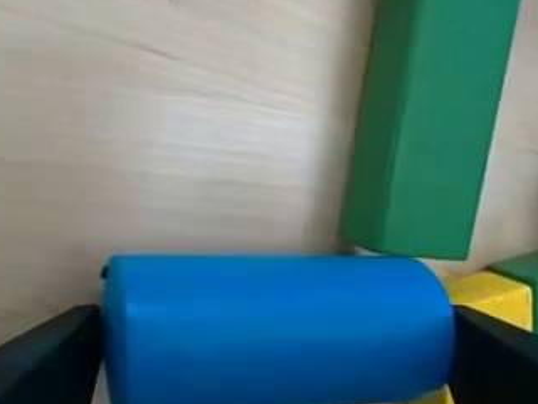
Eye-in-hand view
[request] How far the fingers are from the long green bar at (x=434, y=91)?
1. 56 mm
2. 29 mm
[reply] 1
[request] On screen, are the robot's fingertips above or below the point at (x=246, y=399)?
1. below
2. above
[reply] 2
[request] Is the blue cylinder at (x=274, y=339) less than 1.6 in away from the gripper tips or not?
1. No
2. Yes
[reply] 2
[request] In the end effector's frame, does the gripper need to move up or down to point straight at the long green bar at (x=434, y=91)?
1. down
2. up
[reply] 2
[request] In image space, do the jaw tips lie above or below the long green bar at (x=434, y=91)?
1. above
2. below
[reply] 2
